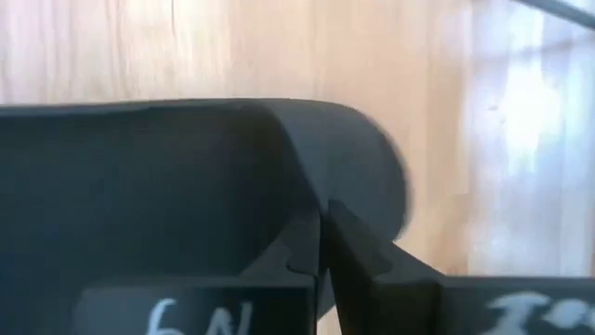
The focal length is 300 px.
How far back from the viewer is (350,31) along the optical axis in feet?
0.608

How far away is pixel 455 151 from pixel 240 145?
18.4cm

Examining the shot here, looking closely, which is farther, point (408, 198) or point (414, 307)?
point (408, 198)

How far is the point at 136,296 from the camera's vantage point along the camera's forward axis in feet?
0.115

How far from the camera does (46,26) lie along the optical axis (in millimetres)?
125

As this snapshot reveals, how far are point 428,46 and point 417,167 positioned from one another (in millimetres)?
85

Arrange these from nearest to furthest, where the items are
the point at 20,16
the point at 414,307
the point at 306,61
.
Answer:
the point at 414,307, the point at 20,16, the point at 306,61

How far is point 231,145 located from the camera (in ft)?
0.398

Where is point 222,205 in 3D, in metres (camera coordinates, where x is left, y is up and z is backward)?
(0.030, -0.016, -0.121)

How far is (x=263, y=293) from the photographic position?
0.113 ft

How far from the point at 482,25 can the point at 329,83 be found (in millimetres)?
147

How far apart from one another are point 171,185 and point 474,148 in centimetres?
23.1

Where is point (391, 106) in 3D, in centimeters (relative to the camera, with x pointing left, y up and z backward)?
(-6.4, 4.0, -20.4)

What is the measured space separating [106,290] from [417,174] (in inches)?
8.49

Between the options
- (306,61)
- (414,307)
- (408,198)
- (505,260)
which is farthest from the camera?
(505,260)

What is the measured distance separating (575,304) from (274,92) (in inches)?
5.98

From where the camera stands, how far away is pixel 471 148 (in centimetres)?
24.1

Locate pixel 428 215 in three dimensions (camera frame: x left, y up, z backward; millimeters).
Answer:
(-99, -38, -228)

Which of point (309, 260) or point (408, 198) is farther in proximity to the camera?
point (408, 198)

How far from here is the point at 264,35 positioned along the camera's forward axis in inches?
6.43

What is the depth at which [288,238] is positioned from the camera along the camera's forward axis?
7.2 centimetres

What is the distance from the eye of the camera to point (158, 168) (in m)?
0.114

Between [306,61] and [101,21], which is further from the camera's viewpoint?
[306,61]
